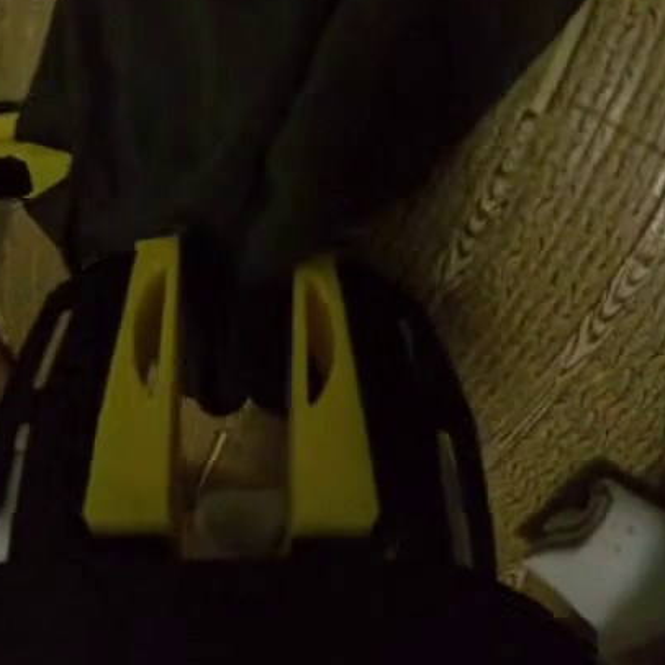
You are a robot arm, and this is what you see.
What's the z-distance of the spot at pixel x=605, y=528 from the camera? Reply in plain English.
It's roughly 13.8cm from the lens.
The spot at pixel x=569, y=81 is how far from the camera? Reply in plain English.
Around 11.6cm.
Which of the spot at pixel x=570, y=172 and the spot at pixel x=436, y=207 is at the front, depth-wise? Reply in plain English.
I'd say the spot at pixel x=570, y=172.
